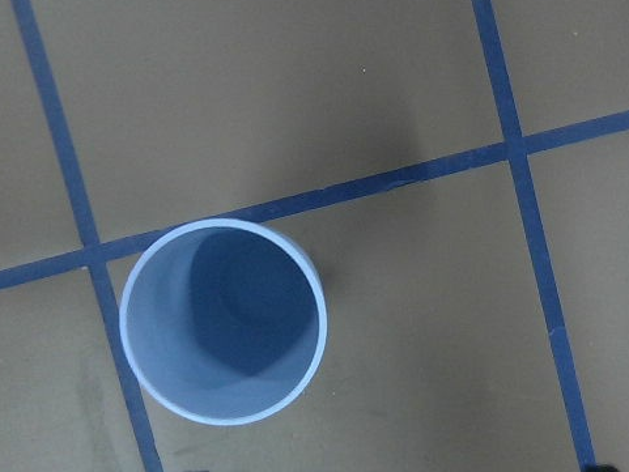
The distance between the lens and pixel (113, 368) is 0.340 meters.
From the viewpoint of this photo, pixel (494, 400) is 0.328 meters away.
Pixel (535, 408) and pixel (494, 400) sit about 0.023 meters from each other.
